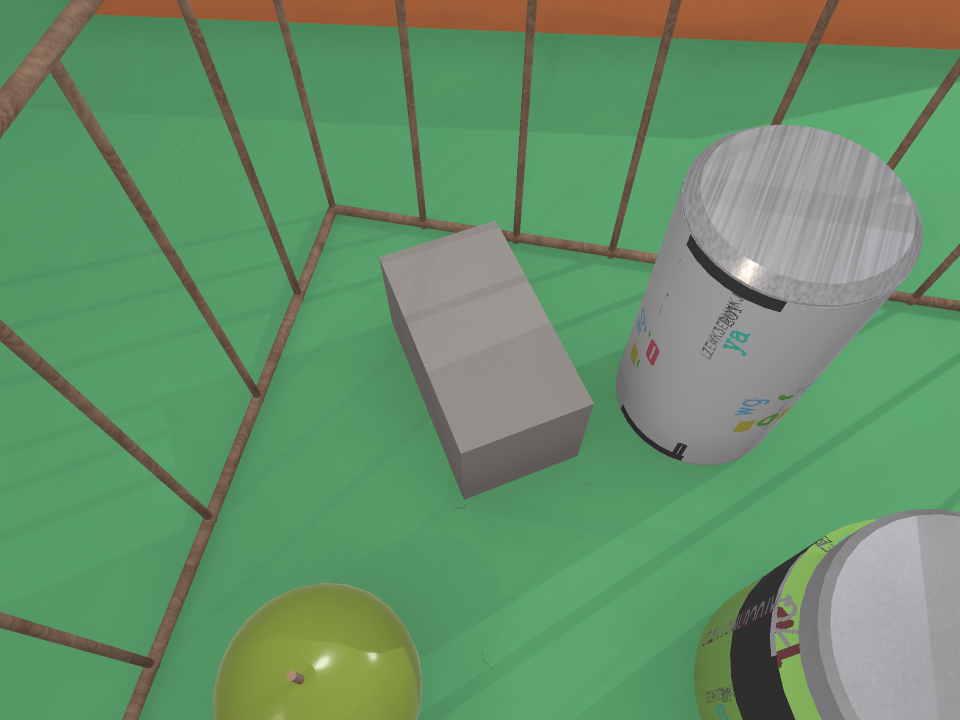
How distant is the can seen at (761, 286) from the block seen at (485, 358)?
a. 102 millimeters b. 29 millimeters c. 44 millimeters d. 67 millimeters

a

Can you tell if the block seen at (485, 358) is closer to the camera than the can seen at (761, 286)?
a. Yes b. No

b

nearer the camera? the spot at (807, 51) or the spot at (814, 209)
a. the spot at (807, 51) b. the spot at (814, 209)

b

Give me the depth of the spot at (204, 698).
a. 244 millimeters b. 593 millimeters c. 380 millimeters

a

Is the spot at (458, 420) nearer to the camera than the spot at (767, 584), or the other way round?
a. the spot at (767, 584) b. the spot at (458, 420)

a

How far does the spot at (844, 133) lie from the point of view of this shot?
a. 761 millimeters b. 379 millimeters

b

